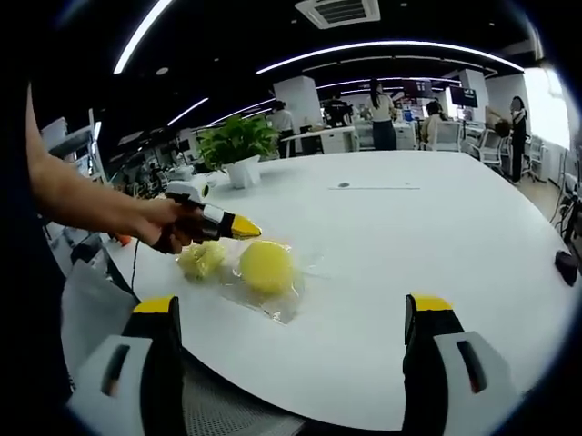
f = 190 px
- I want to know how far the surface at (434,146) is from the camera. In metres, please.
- 1.75m
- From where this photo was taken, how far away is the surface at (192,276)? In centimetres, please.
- 35cm
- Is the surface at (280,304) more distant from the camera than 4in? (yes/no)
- yes
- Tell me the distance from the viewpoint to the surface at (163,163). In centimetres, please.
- 510cm
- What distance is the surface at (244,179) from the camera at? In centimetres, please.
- 81cm
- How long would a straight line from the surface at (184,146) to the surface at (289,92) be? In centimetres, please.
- 358cm
